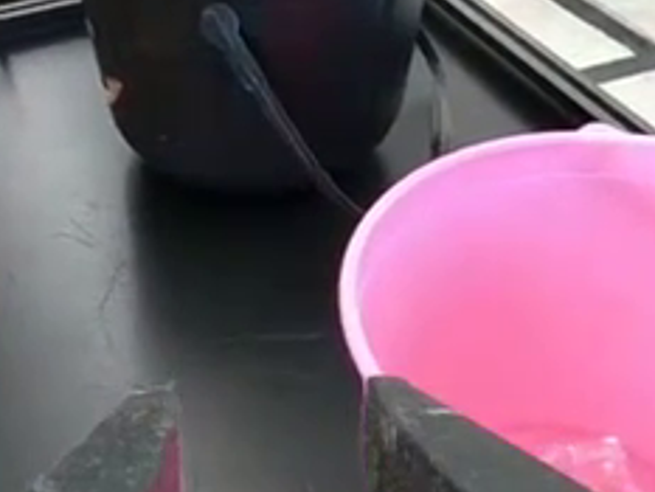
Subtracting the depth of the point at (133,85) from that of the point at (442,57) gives 15.5 centimeters.
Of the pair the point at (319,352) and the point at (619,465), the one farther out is the point at (319,352).
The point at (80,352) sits 37.3 centimeters from the camera.
